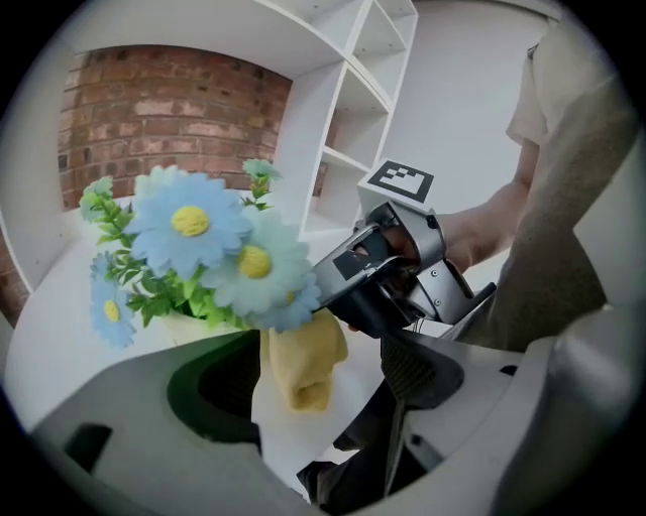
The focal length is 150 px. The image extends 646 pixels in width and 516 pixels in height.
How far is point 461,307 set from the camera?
10.8 cm

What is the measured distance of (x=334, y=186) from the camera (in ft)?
2.15

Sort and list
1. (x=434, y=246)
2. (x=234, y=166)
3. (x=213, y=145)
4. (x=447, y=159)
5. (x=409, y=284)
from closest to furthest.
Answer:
1. (x=434, y=246)
2. (x=409, y=284)
3. (x=213, y=145)
4. (x=234, y=166)
5. (x=447, y=159)

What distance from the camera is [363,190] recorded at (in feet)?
0.44

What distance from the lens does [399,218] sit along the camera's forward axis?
117 millimetres

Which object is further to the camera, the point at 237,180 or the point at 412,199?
the point at 237,180

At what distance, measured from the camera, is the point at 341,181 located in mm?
624

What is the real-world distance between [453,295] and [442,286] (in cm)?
1.5

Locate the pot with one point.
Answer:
(186, 325)

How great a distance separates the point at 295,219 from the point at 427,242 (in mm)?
397

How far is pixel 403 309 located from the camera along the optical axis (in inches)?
5.68

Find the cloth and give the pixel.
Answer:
(303,362)

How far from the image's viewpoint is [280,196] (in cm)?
49.2

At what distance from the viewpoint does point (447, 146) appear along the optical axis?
0.53 m

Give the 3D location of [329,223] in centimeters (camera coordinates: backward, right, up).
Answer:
(-63.4, 2.3, 14.1)

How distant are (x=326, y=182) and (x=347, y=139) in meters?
0.22

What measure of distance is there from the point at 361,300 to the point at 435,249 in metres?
0.09

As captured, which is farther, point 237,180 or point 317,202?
point 317,202

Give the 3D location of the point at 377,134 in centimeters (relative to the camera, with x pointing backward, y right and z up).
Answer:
(-46.8, 19.9, 46.2)
